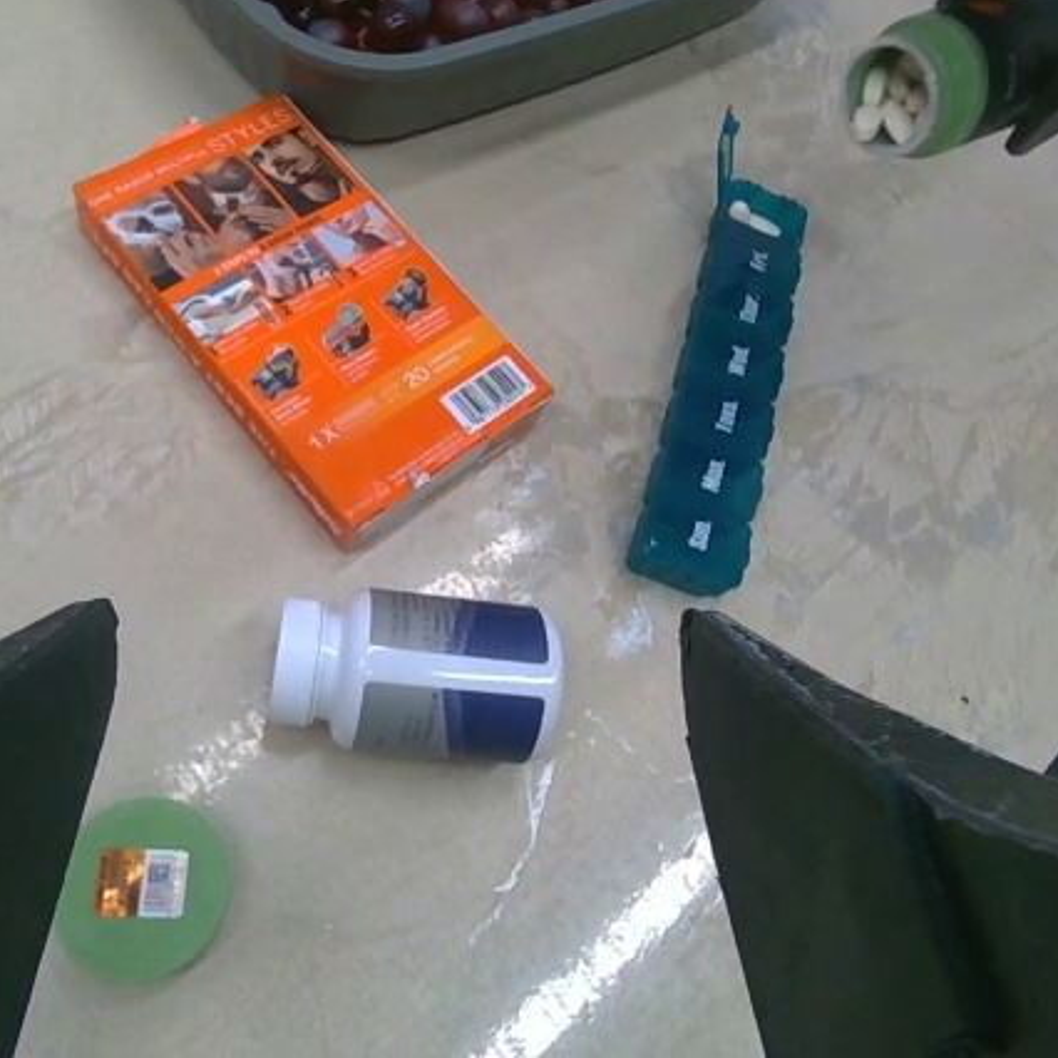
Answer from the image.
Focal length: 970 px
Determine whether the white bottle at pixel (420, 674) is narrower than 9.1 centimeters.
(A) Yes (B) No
A

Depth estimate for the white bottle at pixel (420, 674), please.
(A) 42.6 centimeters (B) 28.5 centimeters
B

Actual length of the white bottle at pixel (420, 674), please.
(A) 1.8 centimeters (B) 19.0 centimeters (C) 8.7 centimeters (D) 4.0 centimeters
C

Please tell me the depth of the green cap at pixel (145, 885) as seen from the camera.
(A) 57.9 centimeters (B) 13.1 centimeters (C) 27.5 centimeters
C

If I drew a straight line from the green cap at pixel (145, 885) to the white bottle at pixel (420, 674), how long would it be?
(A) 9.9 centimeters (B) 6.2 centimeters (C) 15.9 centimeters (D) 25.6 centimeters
A

